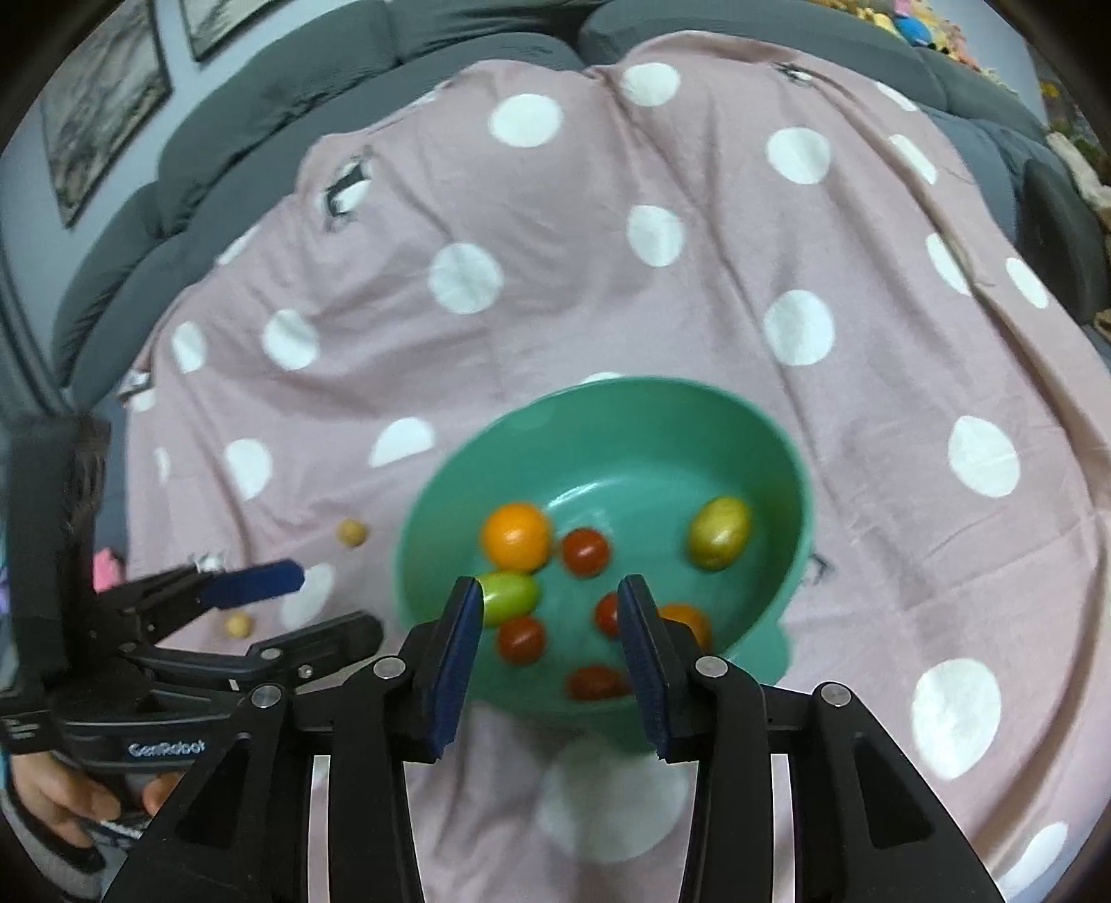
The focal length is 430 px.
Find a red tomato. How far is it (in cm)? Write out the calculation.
Location: (521, 640)
Edge pixels: (496, 640), (546, 640)
Span in pixels = 546 − 496 = 50 px
Actual span ≈ 2.7 cm
Distance = focal length × actual span / span in pixels = 430 × 2.7 / 50 = 23.2 cm
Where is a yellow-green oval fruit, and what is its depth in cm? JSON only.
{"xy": [719, 533], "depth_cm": 21.5}
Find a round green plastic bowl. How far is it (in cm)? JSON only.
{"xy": [785, 445], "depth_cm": 17.9}
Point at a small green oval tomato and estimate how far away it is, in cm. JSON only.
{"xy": [511, 594], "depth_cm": 23.6}
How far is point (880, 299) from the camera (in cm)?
26.0
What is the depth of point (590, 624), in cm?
23.2
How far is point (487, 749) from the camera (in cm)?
18.5
